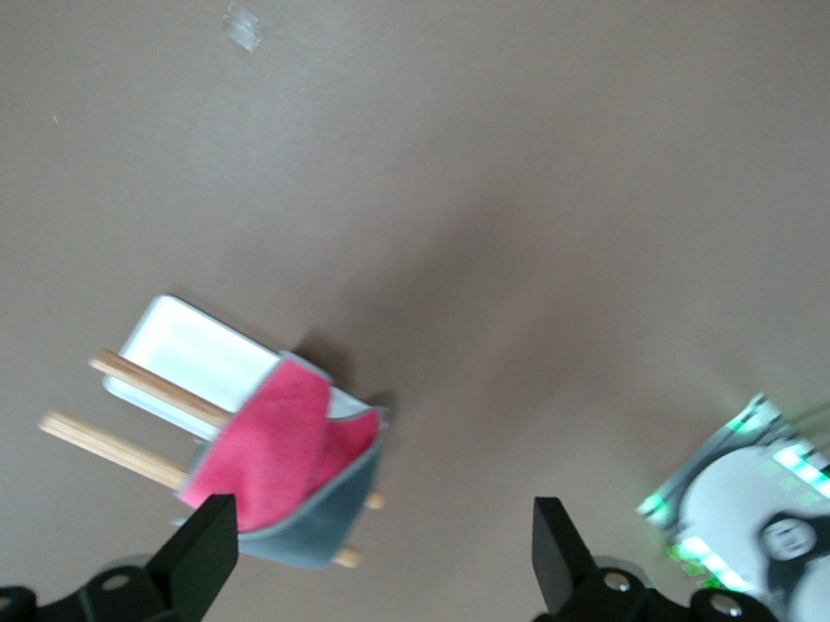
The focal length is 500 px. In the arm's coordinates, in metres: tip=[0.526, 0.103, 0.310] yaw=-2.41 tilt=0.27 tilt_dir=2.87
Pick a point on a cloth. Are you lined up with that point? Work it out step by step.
Cloth: pixel (280, 454)
Where the gripper would land: (357, 280)
Error right in the picture ≈ -0.065 m
Error up in the picture ≈ -0.098 m
Picture right, in the arm's axes = (cos(yaw), sin(yaw)) = (cos(-2.41), sin(-2.41)) = (-0.744, -0.668)
Picture up, in the arm's axes = (-sin(yaw), cos(yaw)) = (0.668, -0.744)
Move = error right * picture right + error up * picture up = -0.065 * (-0.744, -0.668) + (-0.098) * (0.668, -0.744) = (-0.017, 0.116) m
New position = tip + move = (0.526, 0.103) + (-0.017, 0.116) = (0.509, 0.219) m
Distance to move = sqrt((-0.017)^2 + 0.116^2) = 0.117 m
Lined up (within 0.02 m)? 0.117 >= 0.02, so no
